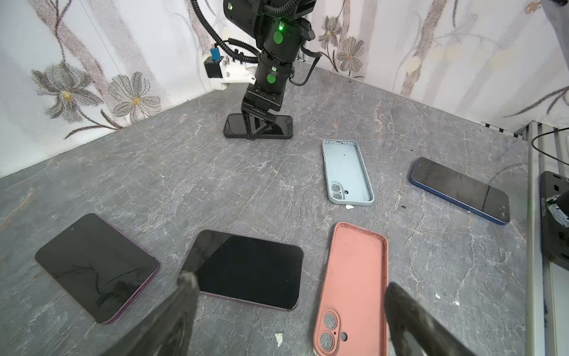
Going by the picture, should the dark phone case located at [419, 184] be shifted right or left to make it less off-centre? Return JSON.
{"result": "left"}
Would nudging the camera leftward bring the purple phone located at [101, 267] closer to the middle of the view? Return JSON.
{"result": "yes"}
